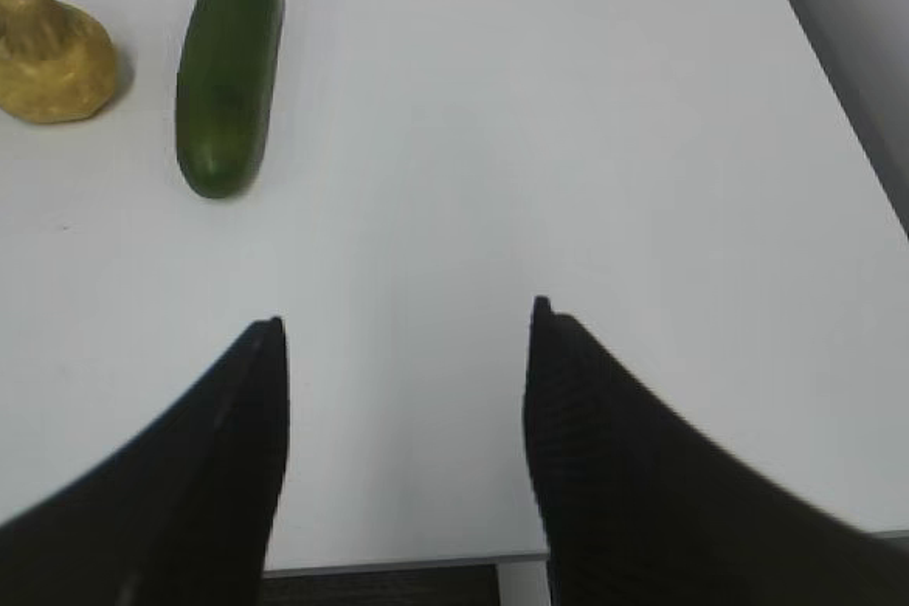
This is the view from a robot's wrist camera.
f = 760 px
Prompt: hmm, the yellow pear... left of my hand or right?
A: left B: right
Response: A

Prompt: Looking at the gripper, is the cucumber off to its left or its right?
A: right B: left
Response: B

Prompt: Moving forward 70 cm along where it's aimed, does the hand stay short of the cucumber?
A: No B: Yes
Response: A

